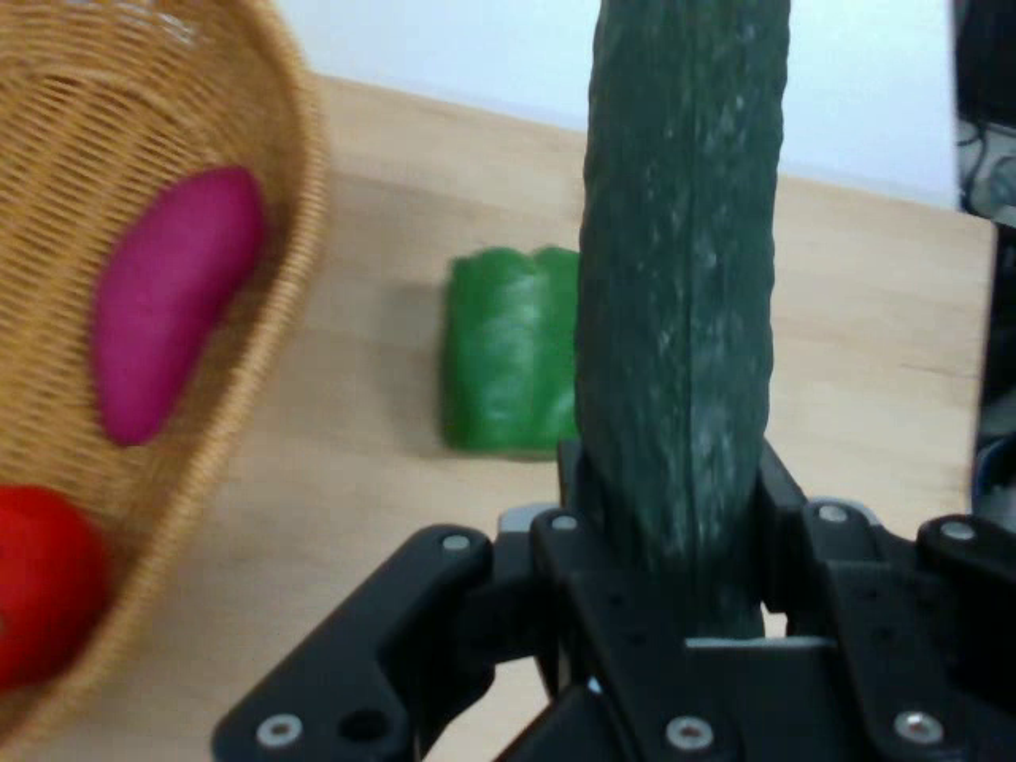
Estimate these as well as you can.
Q: Camera-to-green pepper seen at [510, 353] range? Answer in a sentence.
A: I'd estimate 35.1 centimetres.
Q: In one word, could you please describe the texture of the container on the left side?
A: Woven
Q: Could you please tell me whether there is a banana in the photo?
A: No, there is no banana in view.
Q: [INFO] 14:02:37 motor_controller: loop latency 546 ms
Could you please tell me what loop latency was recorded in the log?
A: The recorded loop latency was 546 ms.
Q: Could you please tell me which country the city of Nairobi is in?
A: Nairobi is in Kenya.
Q: Give me the direct distance from the green pepper seen at [510, 353] to the cucumber seen at [686, 269]. Tell me briefly.
A: roughly 19.3 centimetres
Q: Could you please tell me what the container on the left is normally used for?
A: Holding or carrying items
